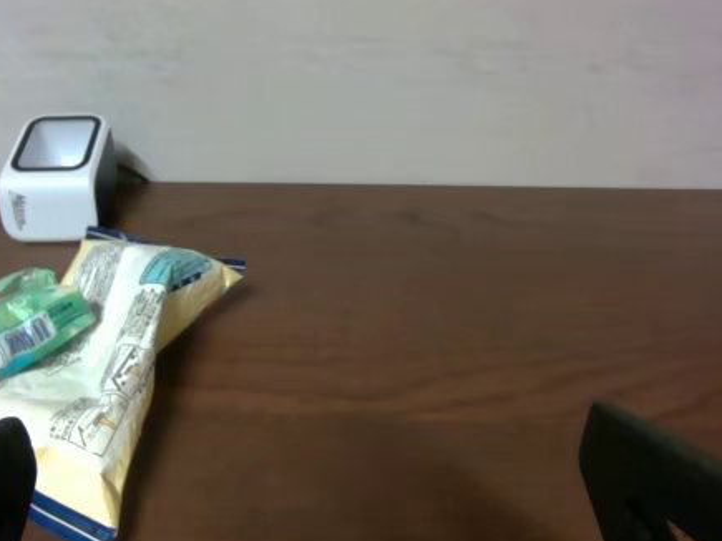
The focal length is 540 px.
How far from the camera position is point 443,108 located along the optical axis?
0.568m

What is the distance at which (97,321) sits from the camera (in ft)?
1.004

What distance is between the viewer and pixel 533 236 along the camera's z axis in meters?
0.516

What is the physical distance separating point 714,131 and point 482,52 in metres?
0.262

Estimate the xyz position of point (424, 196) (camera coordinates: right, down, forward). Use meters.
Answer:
(0.065, -0.078, 0.582)

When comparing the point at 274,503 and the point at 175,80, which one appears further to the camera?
the point at 175,80

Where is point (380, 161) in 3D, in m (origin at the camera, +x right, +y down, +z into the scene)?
(0.020, -0.119, 0.595)

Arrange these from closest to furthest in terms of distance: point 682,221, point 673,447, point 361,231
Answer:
point 673,447, point 361,231, point 682,221

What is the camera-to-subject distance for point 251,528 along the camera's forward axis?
25.3 centimetres

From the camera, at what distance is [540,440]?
31.2 centimetres

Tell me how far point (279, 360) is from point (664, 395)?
23.7 centimetres

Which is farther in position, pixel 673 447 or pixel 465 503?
pixel 465 503

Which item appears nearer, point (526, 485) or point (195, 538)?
point (195, 538)

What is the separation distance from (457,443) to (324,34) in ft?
1.320

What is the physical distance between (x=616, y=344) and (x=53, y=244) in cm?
46.5

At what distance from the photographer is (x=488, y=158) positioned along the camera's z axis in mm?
600

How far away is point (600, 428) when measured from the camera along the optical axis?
0.309ft

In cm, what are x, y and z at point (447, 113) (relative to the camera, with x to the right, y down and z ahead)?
(8.8, -16.3, 57.2)

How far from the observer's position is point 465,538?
25.9cm

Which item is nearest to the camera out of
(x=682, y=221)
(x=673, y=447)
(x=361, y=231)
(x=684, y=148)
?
(x=673, y=447)

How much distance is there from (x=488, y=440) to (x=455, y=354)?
7.2 centimetres

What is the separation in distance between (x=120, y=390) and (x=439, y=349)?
20.8 cm

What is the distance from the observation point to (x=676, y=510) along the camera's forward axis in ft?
0.255
